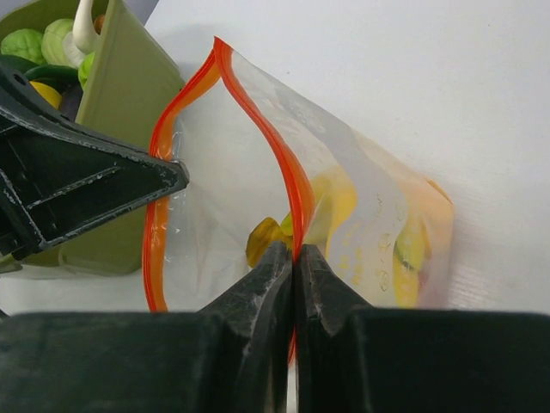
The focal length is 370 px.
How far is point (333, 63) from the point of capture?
1.601 ft

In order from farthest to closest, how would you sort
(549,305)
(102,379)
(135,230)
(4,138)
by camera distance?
(135,230), (549,305), (4,138), (102,379)

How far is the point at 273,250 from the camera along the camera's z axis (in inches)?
5.31

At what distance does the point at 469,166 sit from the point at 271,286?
1.114 feet

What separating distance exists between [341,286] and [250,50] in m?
0.536

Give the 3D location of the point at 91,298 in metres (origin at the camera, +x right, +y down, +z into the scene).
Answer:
(-0.252, 0.127, 0.526)

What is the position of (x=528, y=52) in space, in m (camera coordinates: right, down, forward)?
(0.273, -0.167, 0.378)

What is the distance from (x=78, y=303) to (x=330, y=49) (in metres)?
0.495

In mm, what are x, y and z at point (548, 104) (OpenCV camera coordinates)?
(275, -102, 351)

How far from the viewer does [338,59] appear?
1.593 feet

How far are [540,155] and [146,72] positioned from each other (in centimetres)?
47.0

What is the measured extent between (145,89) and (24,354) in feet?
1.676

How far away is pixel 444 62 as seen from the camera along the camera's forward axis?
0.417 metres

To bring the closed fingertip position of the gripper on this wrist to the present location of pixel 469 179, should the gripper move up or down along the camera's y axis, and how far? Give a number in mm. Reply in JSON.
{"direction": "up", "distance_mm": 45}

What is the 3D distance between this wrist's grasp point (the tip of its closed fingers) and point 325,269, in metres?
0.038

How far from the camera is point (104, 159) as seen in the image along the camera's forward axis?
20.9cm

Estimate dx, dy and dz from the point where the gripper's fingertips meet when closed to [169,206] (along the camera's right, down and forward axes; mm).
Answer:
(-72, -18, 85)

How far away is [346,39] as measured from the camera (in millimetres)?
492

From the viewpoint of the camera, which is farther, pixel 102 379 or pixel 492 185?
pixel 492 185

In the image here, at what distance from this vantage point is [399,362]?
3.1 centimetres

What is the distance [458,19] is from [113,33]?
0.408m

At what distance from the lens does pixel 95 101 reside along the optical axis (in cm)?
40.8

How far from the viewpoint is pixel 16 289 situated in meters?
0.604

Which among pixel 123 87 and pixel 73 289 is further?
pixel 73 289

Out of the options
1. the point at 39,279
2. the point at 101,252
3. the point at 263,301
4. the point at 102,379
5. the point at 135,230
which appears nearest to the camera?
the point at 102,379

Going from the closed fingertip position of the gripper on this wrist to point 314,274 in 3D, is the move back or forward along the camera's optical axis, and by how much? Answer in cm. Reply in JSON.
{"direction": "back", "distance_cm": 4.2}

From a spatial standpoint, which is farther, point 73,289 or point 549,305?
point 73,289
